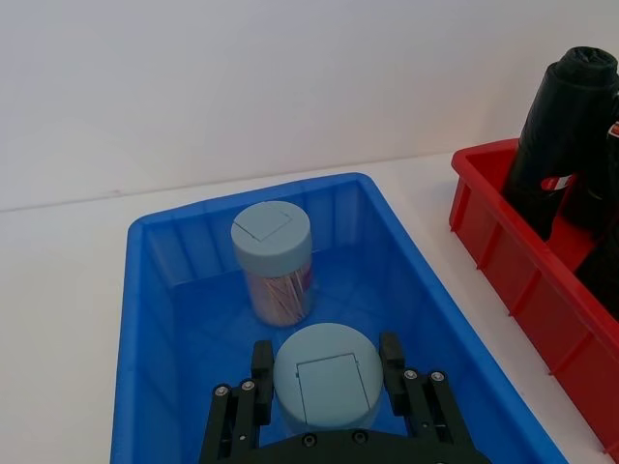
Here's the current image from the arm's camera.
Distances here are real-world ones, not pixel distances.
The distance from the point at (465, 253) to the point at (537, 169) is 0.102m.
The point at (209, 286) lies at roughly 0.289m from the camera.
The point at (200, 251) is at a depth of 0.276m.
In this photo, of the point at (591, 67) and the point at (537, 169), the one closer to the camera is the point at (591, 67).
